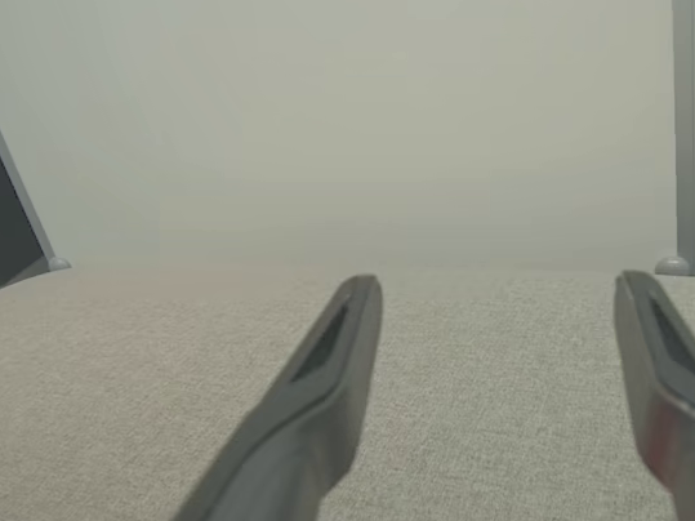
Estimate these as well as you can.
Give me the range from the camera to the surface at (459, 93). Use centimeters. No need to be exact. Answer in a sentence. Relative to the camera, the surface at (459, 93) sits at a depth of 71 cm.
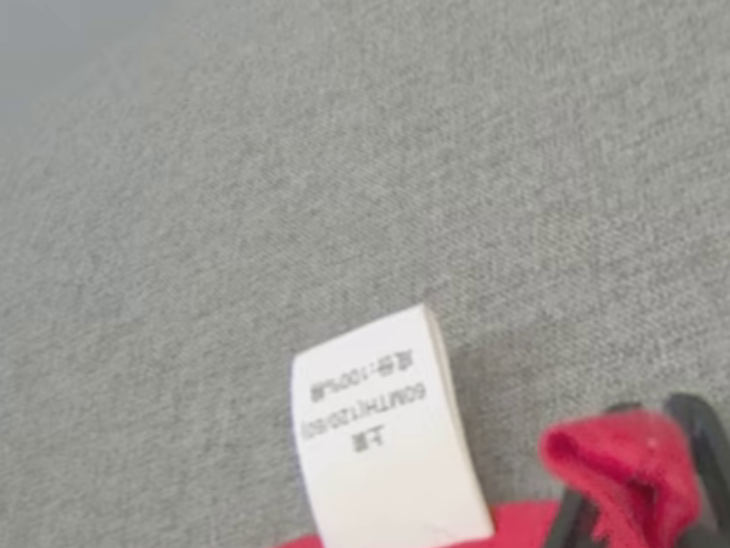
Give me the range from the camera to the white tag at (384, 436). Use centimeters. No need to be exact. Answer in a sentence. Relative to the camera, the white tag at (384, 436) sits at a depth of 11 cm.
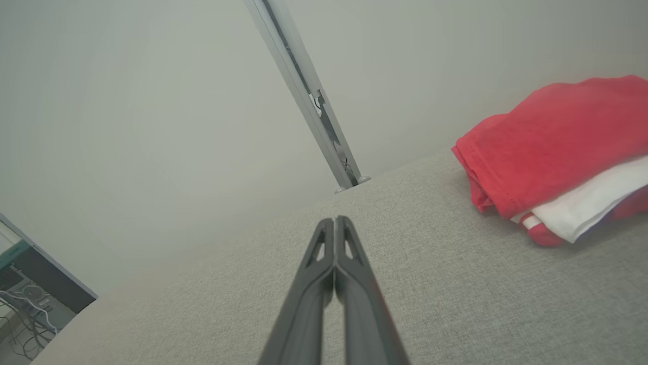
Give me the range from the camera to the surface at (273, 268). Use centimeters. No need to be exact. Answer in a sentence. Relative to the camera, the surface at (273, 268) sits at a depth of 35 cm.
